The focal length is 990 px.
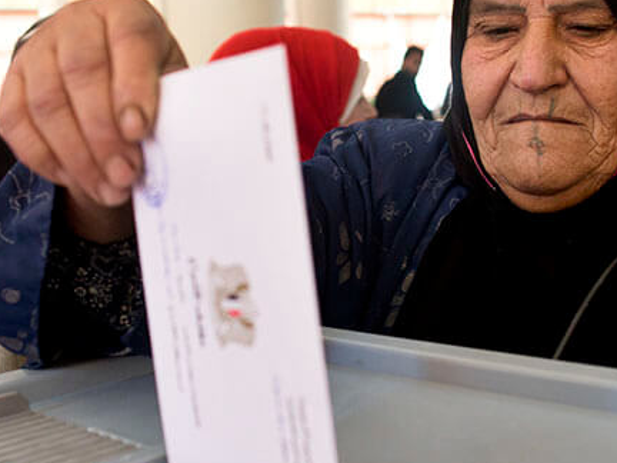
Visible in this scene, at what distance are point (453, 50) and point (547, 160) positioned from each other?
270 millimetres

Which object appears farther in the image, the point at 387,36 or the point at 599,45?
the point at 387,36

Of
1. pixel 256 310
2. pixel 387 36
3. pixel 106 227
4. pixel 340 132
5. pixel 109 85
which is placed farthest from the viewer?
pixel 387 36

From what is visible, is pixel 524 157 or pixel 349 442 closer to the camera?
pixel 349 442

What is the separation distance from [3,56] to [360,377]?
52.9ft

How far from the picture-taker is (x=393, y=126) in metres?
1.57

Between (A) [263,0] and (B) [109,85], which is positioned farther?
(A) [263,0]

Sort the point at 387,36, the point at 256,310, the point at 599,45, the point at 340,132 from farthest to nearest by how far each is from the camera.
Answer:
the point at 387,36 → the point at 340,132 → the point at 599,45 → the point at 256,310

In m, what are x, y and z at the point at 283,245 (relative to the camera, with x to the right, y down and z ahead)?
(-0.01, 0.01, 0.47)

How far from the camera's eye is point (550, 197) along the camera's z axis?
1.31 m

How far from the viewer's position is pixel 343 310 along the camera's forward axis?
4.47 ft

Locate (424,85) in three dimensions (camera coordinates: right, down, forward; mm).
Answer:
(2219, -2811, 19224)

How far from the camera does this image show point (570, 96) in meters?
1.28

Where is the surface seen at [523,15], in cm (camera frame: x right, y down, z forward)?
(27, -28, 129)

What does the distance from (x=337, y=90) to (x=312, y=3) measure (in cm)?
865

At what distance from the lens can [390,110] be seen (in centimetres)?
774

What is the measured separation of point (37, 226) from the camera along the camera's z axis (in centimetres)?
88

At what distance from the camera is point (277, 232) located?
474 mm

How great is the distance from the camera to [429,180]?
4.76 feet

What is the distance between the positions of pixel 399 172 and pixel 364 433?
0.81 metres

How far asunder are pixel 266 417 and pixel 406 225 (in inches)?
35.9

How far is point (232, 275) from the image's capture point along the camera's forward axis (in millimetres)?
506

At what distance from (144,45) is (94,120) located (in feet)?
0.23
